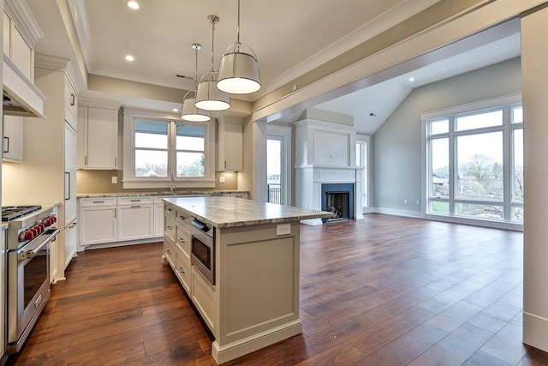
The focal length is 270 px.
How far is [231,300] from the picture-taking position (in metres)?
1.78

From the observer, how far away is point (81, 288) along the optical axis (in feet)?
9.46

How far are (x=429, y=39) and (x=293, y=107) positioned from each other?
2253 mm

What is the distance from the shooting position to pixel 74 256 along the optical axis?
12.9 feet

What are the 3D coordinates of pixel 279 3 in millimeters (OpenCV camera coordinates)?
(57, -1847, 2779)

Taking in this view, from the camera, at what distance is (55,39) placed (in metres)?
2.64

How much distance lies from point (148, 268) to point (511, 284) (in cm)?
429

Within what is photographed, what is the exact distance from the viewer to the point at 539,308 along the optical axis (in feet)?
6.00

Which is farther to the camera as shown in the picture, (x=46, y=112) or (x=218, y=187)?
(x=218, y=187)

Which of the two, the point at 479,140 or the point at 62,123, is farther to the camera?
the point at 479,140

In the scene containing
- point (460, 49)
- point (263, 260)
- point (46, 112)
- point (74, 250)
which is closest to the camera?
point (263, 260)

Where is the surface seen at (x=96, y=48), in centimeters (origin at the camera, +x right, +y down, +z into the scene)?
(-240, -182, 364)

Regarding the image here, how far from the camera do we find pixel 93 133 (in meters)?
4.52

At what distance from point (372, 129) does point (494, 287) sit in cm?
682

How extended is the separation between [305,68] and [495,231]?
5.45 metres

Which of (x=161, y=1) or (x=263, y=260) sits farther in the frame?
(x=161, y=1)

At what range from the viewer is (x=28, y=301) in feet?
6.40

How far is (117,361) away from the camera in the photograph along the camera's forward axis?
1730 millimetres

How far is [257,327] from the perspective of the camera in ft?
6.13

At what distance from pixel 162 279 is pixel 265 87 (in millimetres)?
3685

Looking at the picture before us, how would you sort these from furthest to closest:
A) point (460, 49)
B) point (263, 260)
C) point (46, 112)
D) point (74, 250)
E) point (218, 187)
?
1. point (218, 187)
2. point (74, 250)
3. point (46, 112)
4. point (460, 49)
5. point (263, 260)

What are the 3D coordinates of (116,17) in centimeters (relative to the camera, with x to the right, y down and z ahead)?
(-174, -183, 299)

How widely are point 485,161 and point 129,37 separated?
7.84 meters
